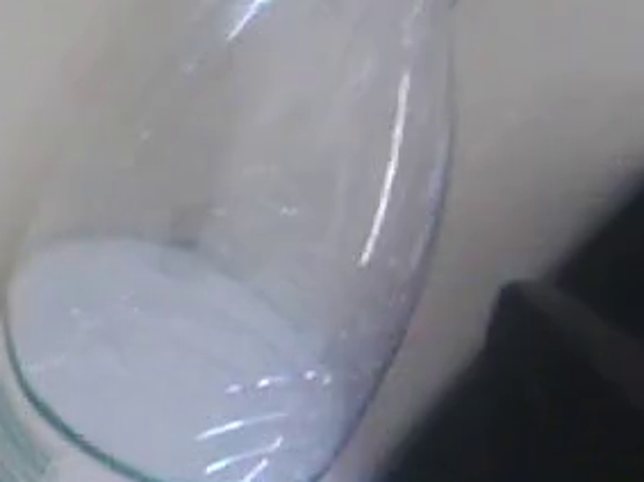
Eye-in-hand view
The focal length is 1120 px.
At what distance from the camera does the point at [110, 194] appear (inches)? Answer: 7.6 in
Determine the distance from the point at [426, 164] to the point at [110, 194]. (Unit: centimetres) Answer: 6.2 cm
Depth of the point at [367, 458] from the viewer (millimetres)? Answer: 263 mm
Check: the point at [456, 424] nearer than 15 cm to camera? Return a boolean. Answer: false
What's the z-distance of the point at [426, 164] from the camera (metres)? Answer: 0.217 m
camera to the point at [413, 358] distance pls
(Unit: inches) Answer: 9.8 in
